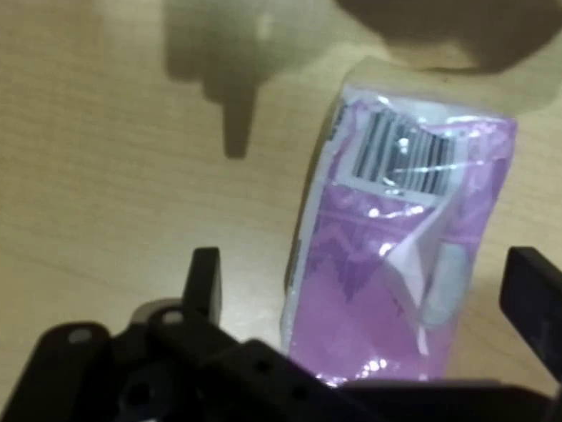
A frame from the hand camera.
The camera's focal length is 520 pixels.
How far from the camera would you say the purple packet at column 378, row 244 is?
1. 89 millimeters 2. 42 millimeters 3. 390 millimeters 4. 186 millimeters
4. 186 millimeters
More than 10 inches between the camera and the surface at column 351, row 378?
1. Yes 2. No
2. No
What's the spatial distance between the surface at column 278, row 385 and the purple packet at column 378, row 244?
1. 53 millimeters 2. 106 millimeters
2. 106 millimeters
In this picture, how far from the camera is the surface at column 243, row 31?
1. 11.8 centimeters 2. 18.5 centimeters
2. 18.5 centimeters
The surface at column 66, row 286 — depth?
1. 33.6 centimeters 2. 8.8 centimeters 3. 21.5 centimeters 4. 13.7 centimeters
3. 21.5 centimeters
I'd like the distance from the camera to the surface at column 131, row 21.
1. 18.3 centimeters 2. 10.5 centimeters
1. 18.3 centimeters
